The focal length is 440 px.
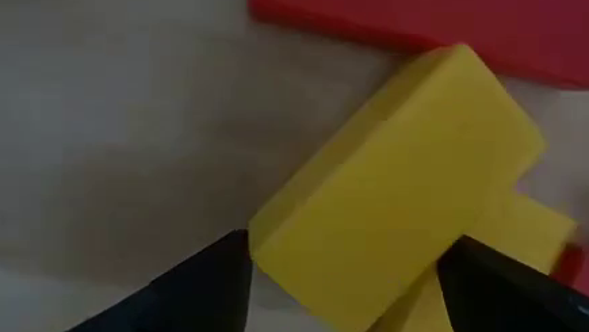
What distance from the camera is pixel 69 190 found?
11.0cm

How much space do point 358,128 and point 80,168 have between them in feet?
0.225

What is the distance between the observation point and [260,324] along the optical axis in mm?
118

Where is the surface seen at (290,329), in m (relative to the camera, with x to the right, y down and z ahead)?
(-0.001, 0.045, 0.119)

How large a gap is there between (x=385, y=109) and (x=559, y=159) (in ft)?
0.207

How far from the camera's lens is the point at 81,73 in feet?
0.349

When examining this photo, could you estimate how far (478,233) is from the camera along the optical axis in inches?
3.92

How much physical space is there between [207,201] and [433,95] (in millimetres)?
61

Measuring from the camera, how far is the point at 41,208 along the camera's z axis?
0.110 meters

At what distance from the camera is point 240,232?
3.99 inches

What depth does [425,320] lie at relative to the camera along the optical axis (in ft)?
0.357

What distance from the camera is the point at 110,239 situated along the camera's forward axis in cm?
11.2

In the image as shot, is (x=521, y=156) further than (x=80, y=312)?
No

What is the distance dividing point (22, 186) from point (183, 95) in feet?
0.149

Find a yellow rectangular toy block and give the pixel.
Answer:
(394, 202)

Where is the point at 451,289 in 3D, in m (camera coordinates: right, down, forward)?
(0.034, 0.027, 0.094)

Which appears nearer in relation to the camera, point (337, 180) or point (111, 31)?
point (337, 180)
